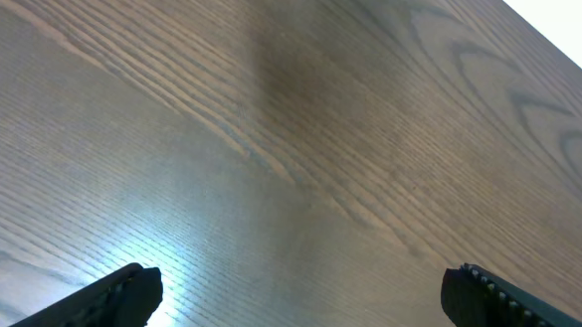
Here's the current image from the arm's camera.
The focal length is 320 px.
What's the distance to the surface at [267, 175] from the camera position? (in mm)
The z-distance from the camera to the surface at [267, 175] is 352 millimetres.

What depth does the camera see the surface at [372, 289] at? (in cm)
The surface at [372, 289] is at a depth of 37.3 centimetres.

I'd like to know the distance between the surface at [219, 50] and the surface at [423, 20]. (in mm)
The distance separating the surface at [219, 50] and the surface at [423, 20] is roughly 251 millimetres.

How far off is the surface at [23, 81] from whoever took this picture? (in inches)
From the lens, the surface at [23, 81] is about 12.2 inches away.

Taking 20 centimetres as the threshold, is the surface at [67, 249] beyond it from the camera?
Yes.

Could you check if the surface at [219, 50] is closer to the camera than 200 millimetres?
No.

